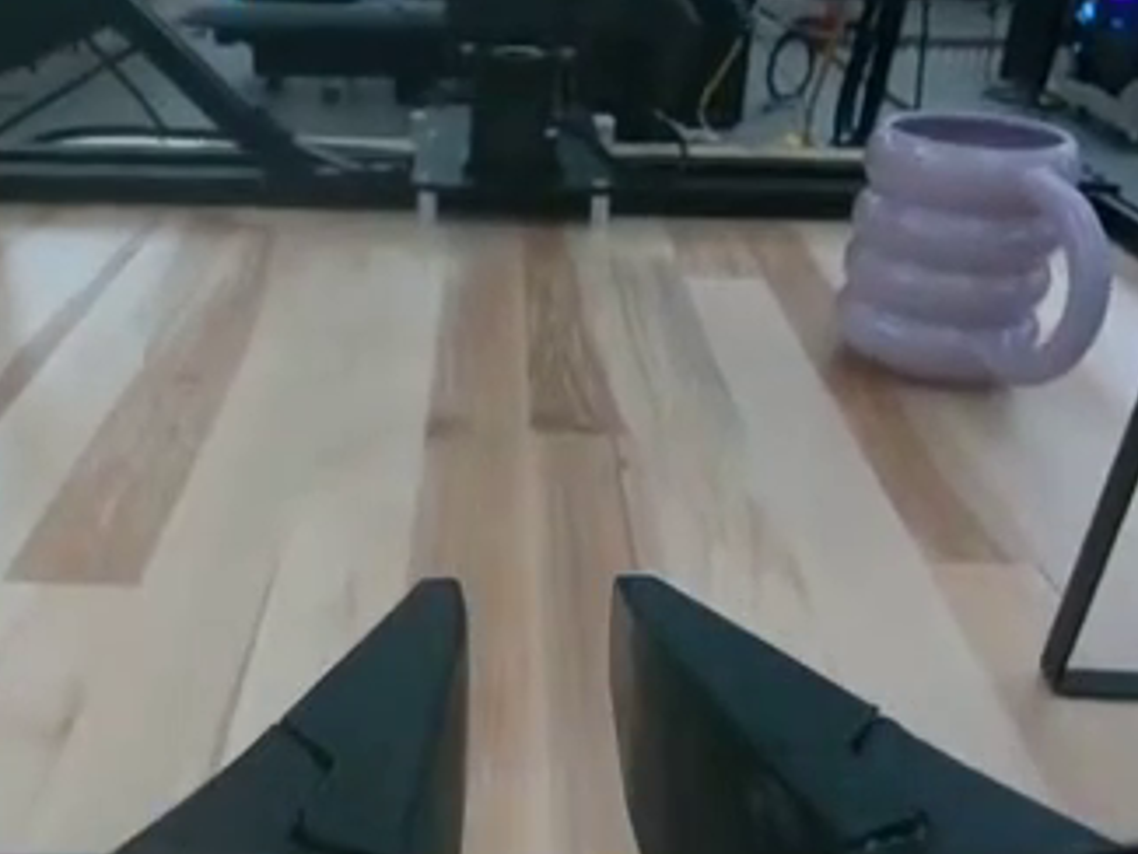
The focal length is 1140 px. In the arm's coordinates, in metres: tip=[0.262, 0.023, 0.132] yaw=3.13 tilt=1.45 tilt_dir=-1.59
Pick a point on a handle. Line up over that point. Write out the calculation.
Handle: at (1034, 362)
Going straight down, the gripper lands: below the picture
Offset right in the picture ≈ 0.237 m
Offset up in the picture ≈ 0.329 m
Picture right, in the arm's axes = (cos(yaw), sin(yaw)) = (cos(3.13), sin(3.13)) = (-1.000, 0.012)
Picture up, in the arm's axes = (-sin(yaw), cos(yaw)) = (-0.012, -1.000)
Move = offset right · picture right + offset up · picture up = 0.237 · (-1.000, 0.012) + 0.329 · (-0.012, -1.000) = (-0.241, -0.326) m
Target = tip + move = (0.262, 0.023) + (-0.241, -0.326) = (0.021, -0.303) m
Distance to move = √((-0.241)² + (-0.326)²) = 0.405 m
Lined up before the move (within 0.02 m)? 0.405 ≥ 0.02, so no
